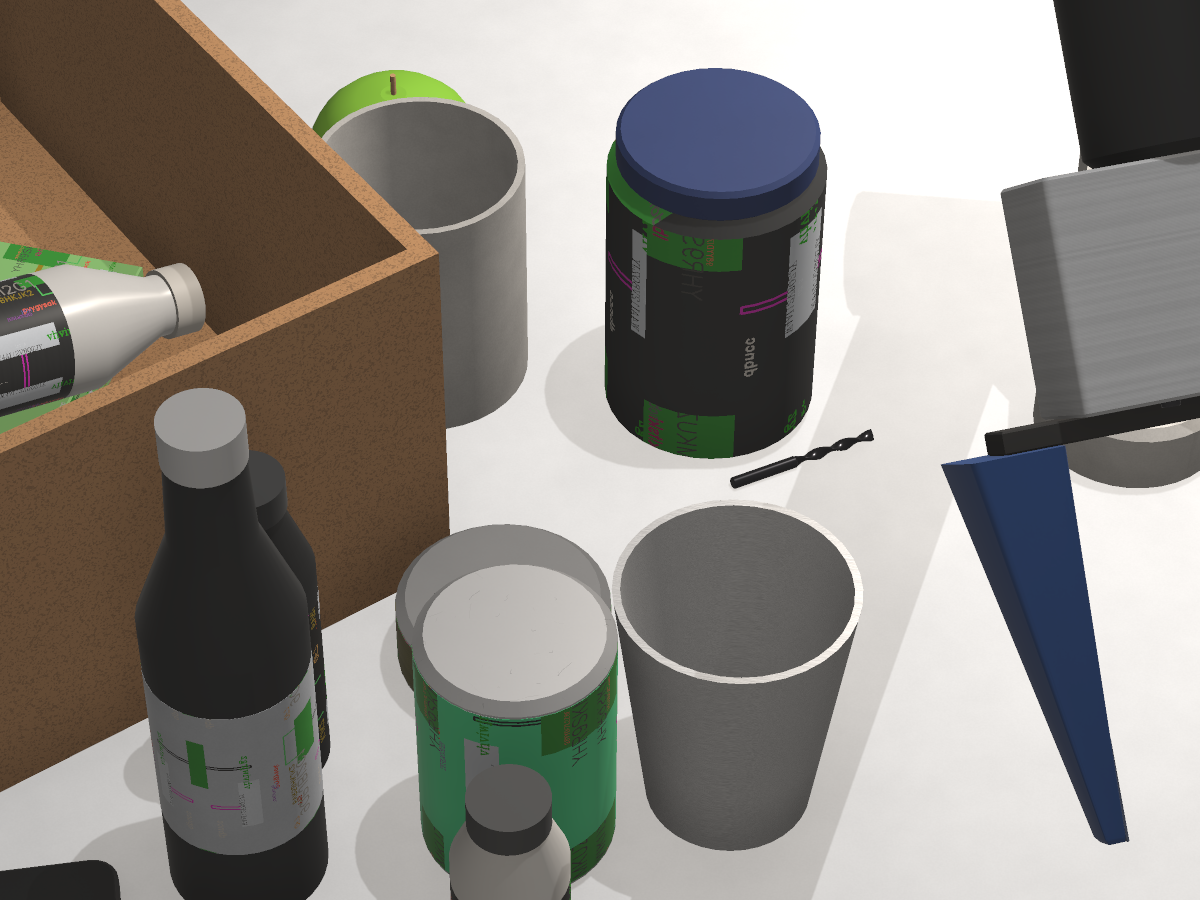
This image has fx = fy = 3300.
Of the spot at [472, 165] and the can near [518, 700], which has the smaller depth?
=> can near [518, 700]
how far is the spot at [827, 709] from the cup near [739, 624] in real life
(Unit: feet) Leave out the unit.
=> 0.2
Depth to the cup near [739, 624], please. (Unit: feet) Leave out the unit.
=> 4.1
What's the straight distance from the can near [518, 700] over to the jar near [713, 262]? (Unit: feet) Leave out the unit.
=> 0.8
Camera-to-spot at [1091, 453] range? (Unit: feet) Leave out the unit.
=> 4.5
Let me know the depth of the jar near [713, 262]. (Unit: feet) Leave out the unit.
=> 4.3
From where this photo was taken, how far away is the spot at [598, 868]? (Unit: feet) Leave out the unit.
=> 4.1
